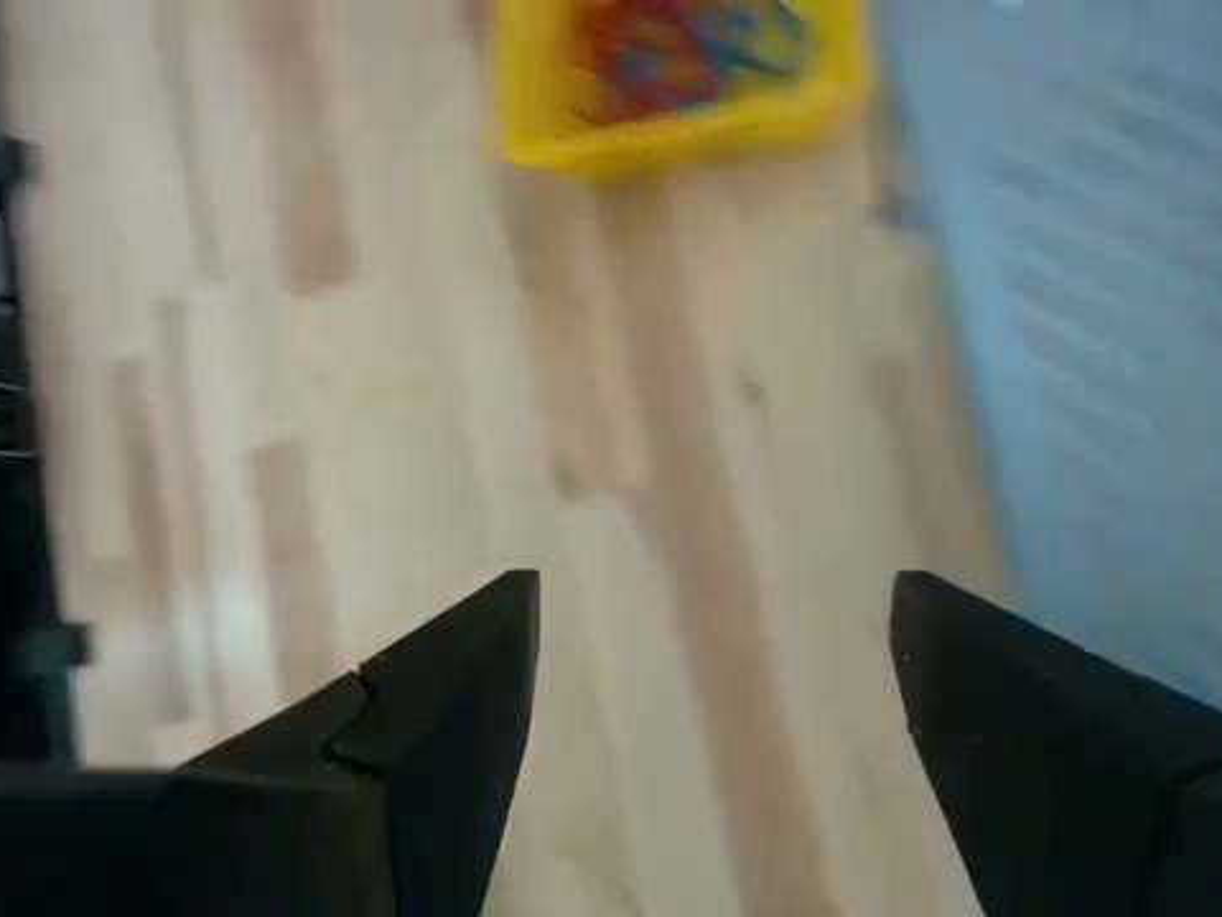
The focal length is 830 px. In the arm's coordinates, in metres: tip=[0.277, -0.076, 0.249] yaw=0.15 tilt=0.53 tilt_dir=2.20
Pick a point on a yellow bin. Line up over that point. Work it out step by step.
Yellow bin: pixel (793, 113)
Where the gripper would land: (823, 568)
Error right in the image ≈ -0.005 m
Error up in the image ≈ 0.183 m
Image right, in the arm's axes = (cos(yaw), sin(yaw)) = (cos(0.15), sin(0.15)) = (0.989, 0.149)
Image up, in the arm's axes = (-sin(yaw), cos(yaw)) = (-0.149, 0.989)
Move = error right × image right + error up × image up = -0.005 × (0.989, 0.149) + 0.183 × (-0.149, 0.989) = (-0.032, 0.180) m
New position = tip + move = (0.277, -0.076) + (-0.032, 0.180) = (0.245, 0.104) m
Distance to move = √((-0.032)² + 0.180²) = 0.183 m
Already lined up (within 0.02 m)? 0.183 ≥ 0.02, so no
